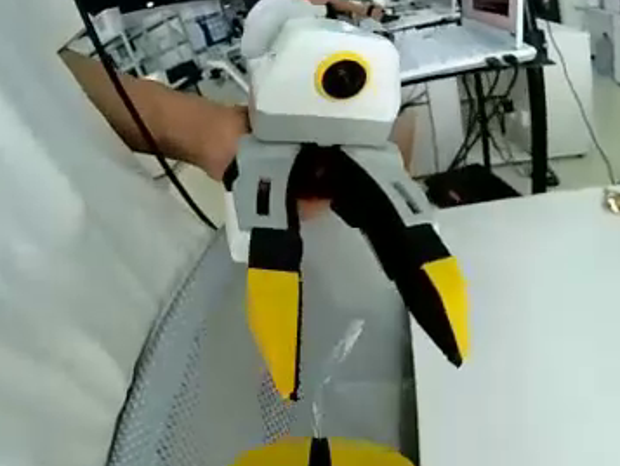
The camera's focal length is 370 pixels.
depth of the spot at pixel (464,252)
Give it in centimeters. A rough figure will do. Tell me briefly.
=> Roughly 39 cm from the viewpoint.
Estimate depth: the spot at pixel (452,400). Give it in centimeters. A rough figure will do. Tell me briefly.
=> Close to 26 cm.
Guess how far the spot at pixel (575,103) is from the lens. Give it in centimeters. A rough figure will do. Answer in a sentence.
=> It's roughly 153 cm from the lens.
Depth-wise, which is further back, the spot at pixel (587,372) or the spot at pixel (282,216)? Answer in a sentence.
=> That's the spot at pixel (587,372).
how far apart the spot at pixel (577,68) and the spot at pixel (575,103)
Give it in centimeters. A rough figure will do. Tell me briefly.
=> About 20 cm apart.
Depth reading at the spot at pixel (577,68)? Give it in centimeters. A rough figure will do. Answer in a sentence.
=> Its depth is about 141 cm.
Measure the straight-line distance from the spot at pixel (594,160) to the spot at pixel (464,252). Give it in centimeters. A rough figure will do. Answer in a sentence.
=> It comes to 193 cm.
